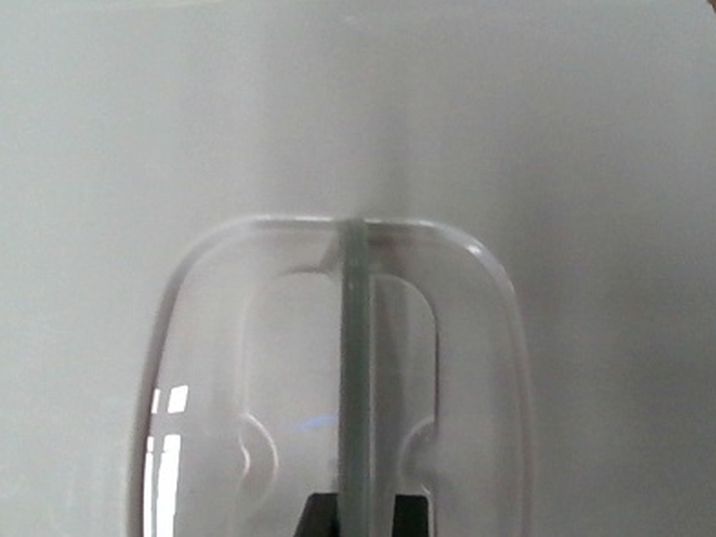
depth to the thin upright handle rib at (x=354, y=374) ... 165mm
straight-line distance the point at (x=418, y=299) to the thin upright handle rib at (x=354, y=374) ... 30mm
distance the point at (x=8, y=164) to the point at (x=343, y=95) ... 88mm
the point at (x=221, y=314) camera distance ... 186mm
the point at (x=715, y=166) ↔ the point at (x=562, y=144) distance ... 44mm
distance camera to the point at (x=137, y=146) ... 189mm
